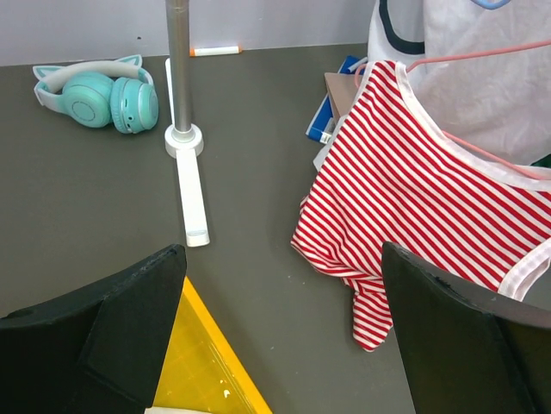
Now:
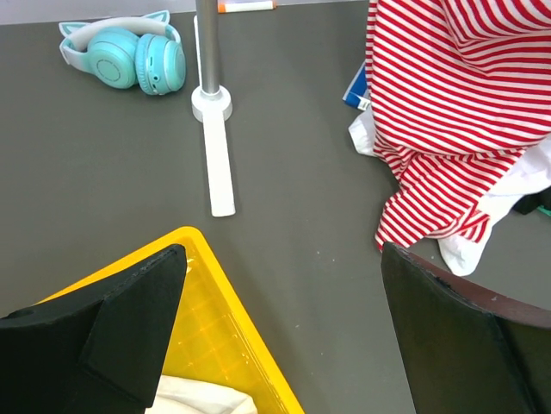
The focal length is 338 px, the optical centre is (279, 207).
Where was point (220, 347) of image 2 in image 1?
[199, 373]
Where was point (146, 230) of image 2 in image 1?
[123, 263]
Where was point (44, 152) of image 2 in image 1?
[17, 190]
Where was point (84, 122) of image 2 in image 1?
[59, 160]
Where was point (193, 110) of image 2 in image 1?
[166, 147]
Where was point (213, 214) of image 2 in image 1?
[189, 244]
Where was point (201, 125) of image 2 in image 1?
[175, 161]
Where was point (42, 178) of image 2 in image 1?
[15, 215]
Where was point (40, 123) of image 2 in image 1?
[13, 162]
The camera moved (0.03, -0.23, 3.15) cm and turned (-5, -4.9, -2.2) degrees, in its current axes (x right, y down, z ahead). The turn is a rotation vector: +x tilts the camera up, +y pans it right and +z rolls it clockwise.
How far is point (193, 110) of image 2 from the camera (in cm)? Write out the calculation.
Match in image 1: (166, 147)
Lens distortion: small
Corrected for the turn = (166, 147) rotated by (5, 4.9, 2.2) degrees = (198, 114)
Disparity in x = 198 - 193 = 5 px, too small to triangulate
Estimated depth ≈ 49.2 cm
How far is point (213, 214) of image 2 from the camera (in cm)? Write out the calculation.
Match in image 1: (189, 244)
Lens distortion: small
Corrected for the turn = (189, 244) rotated by (5, 4.9, 2.2) degrees = (219, 211)
Disparity in x = 219 - 213 = 6 px, too small to triangulate
Estimated depth ≈ 41.7 cm
